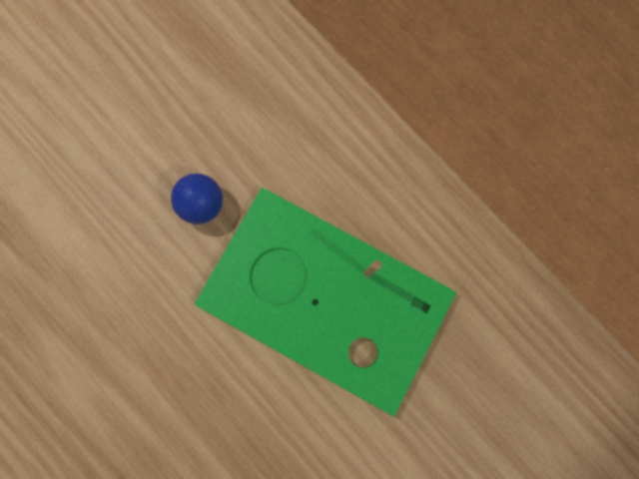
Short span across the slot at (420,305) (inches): 0.3 inches
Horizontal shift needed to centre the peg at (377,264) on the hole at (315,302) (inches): 1.8 inches
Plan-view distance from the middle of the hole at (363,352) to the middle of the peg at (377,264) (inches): 2.4 inches
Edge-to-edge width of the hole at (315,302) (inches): 0.2 inches
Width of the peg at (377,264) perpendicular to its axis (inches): 0.2 inches
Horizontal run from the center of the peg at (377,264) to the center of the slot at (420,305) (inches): 1.9 inches
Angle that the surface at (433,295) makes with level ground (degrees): 0 deg
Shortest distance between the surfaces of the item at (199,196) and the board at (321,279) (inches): 0.7 inches
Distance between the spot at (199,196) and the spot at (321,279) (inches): 4.5 inches
